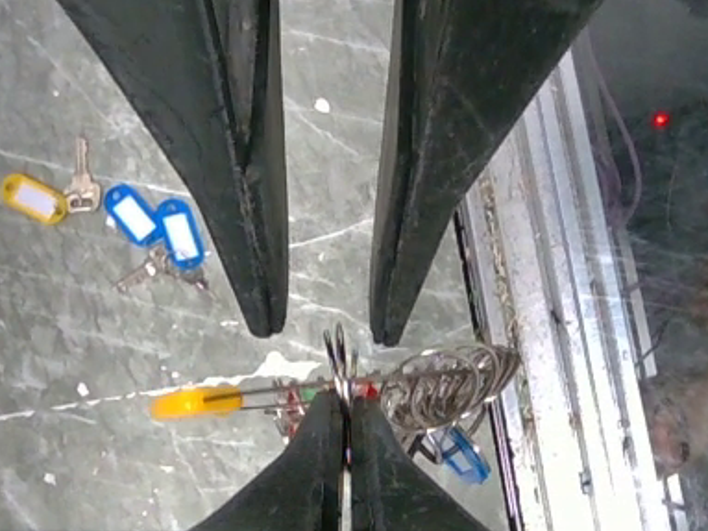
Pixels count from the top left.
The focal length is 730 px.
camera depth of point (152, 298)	47.2 cm
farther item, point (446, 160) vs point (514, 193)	point (514, 193)
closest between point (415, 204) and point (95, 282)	point (415, 204)
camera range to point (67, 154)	49.2 cm
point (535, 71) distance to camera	7.8 cm
